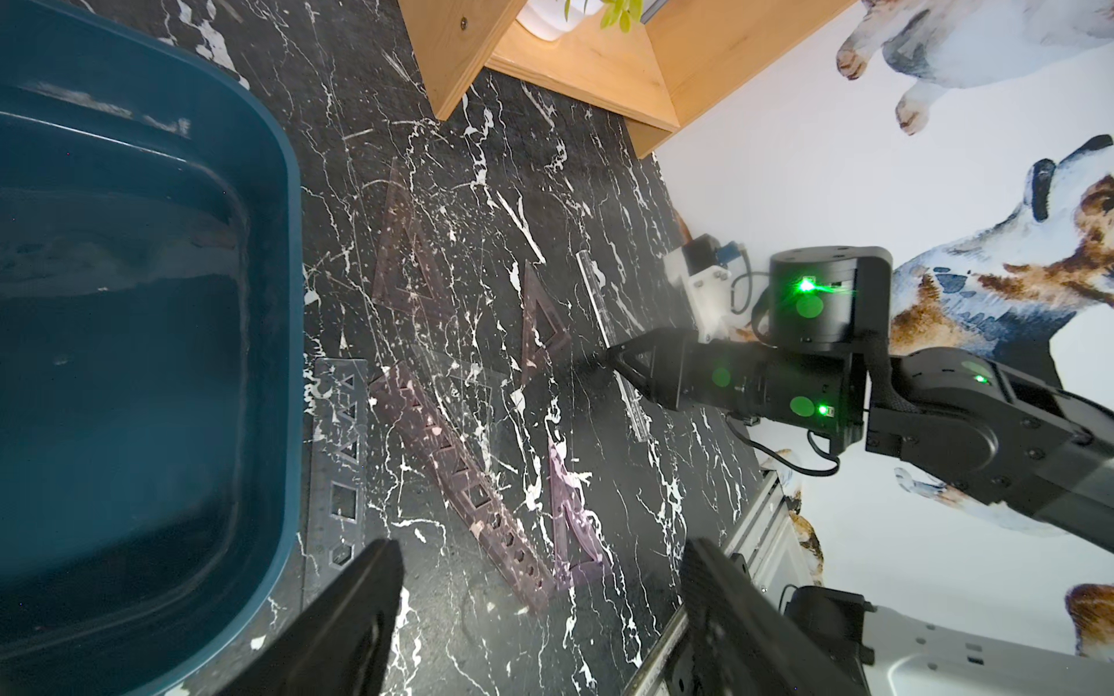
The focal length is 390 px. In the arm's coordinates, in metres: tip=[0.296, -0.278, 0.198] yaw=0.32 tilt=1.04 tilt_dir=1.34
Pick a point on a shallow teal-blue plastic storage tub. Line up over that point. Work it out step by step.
Shallow teal-blue plastic storage tub: pixel (152, 213)
Spot straight below the gripper: (330, 525)
Offset right in the picture ≈ -0.113 m
Offset up in the picture ≈ 0.146 m
Picture right, in the arm's axes = (cos(yaw), sin(yaw)) = (cos(0.32), sin(0.32)) = (0.949, 0.315)
Picture up, in the arm's axes = (-sin(yaw), cos(yaw)) = (-0.315, 0.949)
Move = offset right × picture right + offset up × picture up = -0.113 × (0.949, 0.315) + 0.146 × (-0.315, 0.949) = (-0.153, 0.103) m
Target = tip + move = (0.296, -0.278) + (-0.153, 0.103) = (0.143, -0.175) m
Length of the move = √((-0.153)² + 0.103²) = 0.184 m
Already lined up (within 0.02 m)? 0.184 ≥ 0.02, so no
